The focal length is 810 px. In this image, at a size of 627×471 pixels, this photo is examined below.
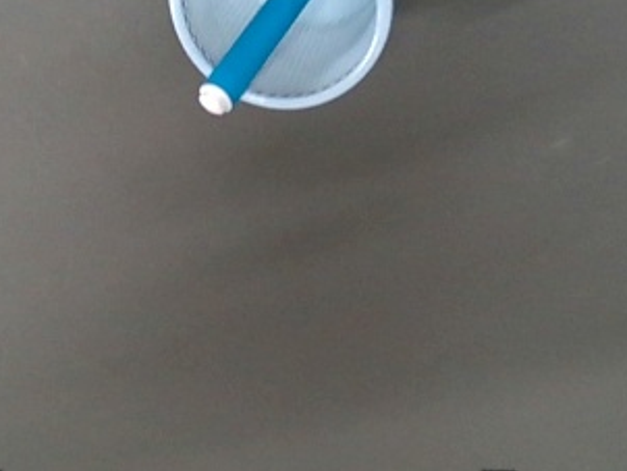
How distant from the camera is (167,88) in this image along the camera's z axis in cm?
45.8

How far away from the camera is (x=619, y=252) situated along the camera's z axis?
470 mm

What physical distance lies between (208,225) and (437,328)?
0.530 ft

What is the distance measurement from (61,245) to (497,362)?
0.301 meters

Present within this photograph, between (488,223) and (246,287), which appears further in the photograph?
(246,287)

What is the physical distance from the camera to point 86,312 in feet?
1.873

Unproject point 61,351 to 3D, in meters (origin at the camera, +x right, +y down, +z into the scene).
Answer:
(-0.190, 0.088, 0.600)

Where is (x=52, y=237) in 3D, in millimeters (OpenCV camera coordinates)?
(-176, 1, 537)

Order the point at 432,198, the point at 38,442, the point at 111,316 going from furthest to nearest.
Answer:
the point at 38,442 > the point at 111,316 > the point at 432,198

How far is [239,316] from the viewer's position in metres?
0.548

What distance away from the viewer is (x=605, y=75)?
0.413 meters

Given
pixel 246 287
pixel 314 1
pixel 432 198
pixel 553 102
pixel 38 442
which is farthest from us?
pixel 38 442

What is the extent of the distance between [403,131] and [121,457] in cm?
38.1

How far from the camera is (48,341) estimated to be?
23.41 inches

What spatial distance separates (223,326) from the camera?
0.556 m

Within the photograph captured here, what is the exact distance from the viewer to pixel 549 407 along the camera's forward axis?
54.7 centimetres

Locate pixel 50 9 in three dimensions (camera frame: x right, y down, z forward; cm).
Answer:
(-14.8, -12.7, 44.1)

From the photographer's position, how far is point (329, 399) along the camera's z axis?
57.8 centimetres

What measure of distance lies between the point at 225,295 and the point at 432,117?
19.0cm

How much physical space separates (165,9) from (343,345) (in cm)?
25.0

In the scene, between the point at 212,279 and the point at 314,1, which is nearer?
the point at 314,1

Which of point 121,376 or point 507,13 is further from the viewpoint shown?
point 121,376

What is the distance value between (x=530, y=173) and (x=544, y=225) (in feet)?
0.118
